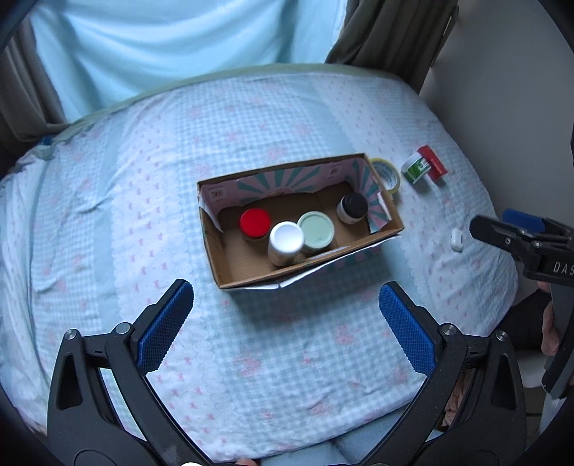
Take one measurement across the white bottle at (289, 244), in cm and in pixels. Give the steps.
Real size ≈ 4.7 cm
Edge pixels: (269, 242), (302, 246)
Size in the image = √((302 - 269)² + (246 - 242)²) = 33 px
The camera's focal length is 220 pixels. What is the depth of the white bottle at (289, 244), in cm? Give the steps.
Depth = focal length × real size / size in the image = 220 × 4.7 / 33 = 31.3 cm
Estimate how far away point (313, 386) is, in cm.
30.9
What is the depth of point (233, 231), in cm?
40.4
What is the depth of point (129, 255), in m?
0.36
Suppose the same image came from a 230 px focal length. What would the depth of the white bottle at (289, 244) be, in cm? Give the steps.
Depth = focal length × real size / size in the image = 230 × 4.7 / 33 = 32.8 cm
